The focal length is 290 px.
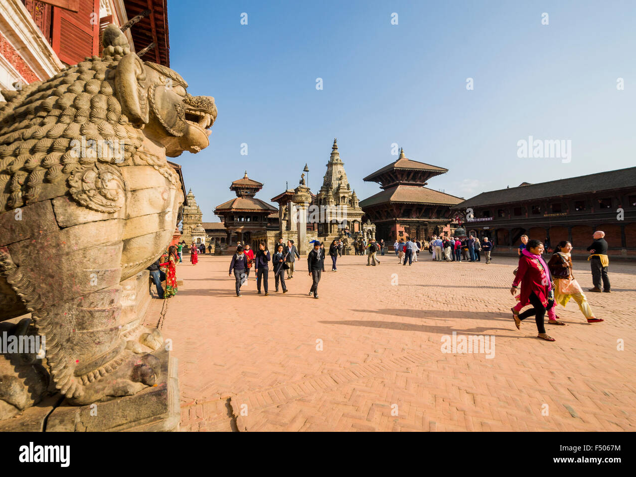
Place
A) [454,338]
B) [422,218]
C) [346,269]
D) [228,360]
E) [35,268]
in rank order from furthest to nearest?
[422,218], [346,269], [454,338], [228,360], [35,268]

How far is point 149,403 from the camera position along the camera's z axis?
210 cm

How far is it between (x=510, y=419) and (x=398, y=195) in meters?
37.9

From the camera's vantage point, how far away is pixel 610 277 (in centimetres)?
1253

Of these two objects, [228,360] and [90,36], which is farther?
[90,36]

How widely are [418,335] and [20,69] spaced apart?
711 cm

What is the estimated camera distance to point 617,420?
2734 millimetres

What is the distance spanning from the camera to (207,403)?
3.09m

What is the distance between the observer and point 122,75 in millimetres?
2272

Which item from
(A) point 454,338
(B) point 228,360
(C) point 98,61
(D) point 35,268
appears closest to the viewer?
(D) point 35,268

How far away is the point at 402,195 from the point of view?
39164 mm

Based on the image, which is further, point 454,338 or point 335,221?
point 335,221

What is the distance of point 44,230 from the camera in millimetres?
1907

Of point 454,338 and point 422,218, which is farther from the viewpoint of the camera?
point 422,218

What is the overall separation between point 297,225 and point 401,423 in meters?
22.6

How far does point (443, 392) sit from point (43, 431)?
3506 mm

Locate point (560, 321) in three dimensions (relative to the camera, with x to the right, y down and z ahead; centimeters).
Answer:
(476, 164, 569)

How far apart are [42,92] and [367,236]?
107 ft

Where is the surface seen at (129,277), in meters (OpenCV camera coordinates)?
(-1.65, 0.34, 2.57)

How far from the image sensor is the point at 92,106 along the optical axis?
223 cm

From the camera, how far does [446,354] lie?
4.34m
